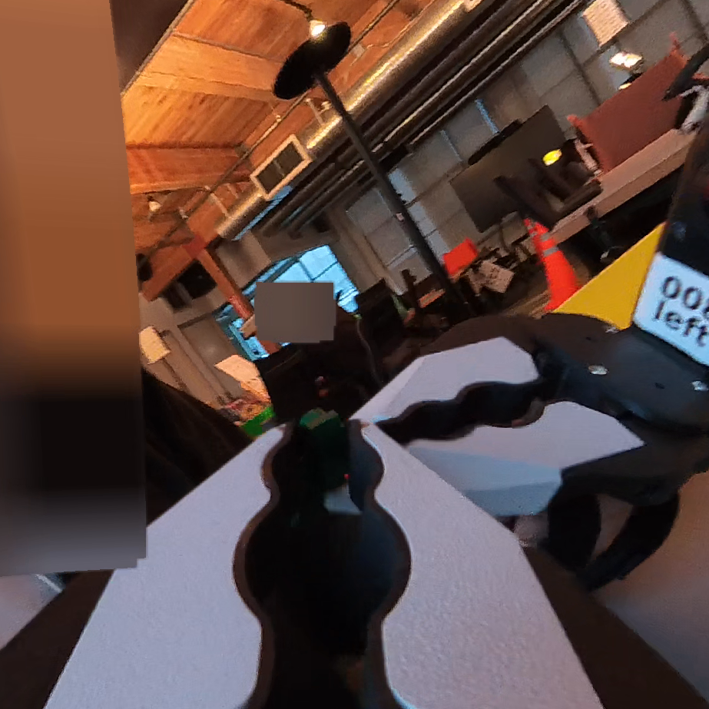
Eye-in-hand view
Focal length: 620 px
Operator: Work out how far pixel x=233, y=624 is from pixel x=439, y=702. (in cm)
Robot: 3 cm
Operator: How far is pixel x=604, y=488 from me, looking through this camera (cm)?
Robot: 18 cm
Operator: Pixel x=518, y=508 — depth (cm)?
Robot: 17 cm
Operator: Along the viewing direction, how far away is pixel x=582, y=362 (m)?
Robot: 0.22 m
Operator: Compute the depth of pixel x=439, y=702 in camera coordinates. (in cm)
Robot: 7 cm
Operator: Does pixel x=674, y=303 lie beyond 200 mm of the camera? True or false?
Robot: true
